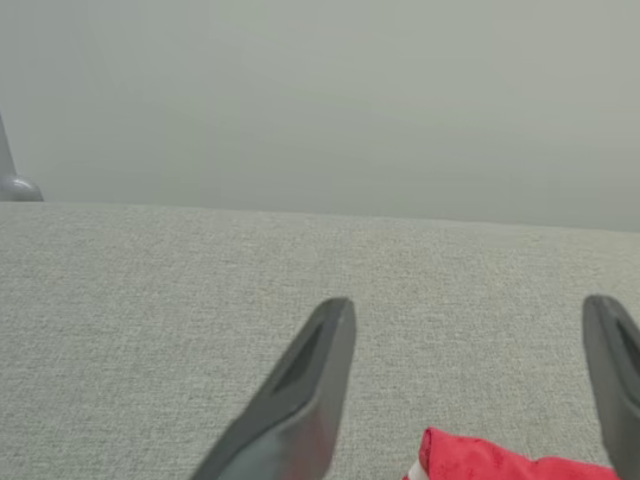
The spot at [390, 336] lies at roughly 0.304 metres from the camera.
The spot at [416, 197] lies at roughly 0.677 metres from the camera.
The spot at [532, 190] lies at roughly 0.653 metres from the camera.
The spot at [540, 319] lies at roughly 0.318 metres from the camera.
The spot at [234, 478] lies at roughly 0.071 metres from the camera.
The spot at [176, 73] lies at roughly 0.643 metres from the camera.
